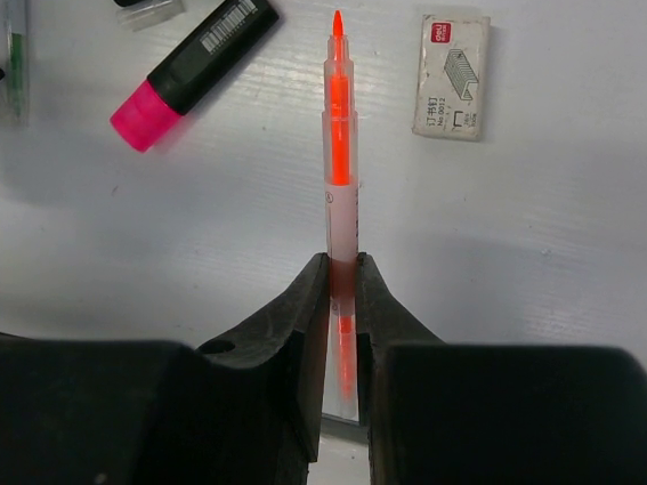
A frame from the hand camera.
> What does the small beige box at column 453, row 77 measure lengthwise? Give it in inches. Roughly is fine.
2 inches.
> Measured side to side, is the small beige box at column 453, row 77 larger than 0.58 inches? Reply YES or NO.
YES.
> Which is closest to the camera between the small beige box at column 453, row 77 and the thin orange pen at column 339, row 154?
The thin orange pen.
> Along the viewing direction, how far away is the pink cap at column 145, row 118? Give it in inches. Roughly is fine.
9 inches.
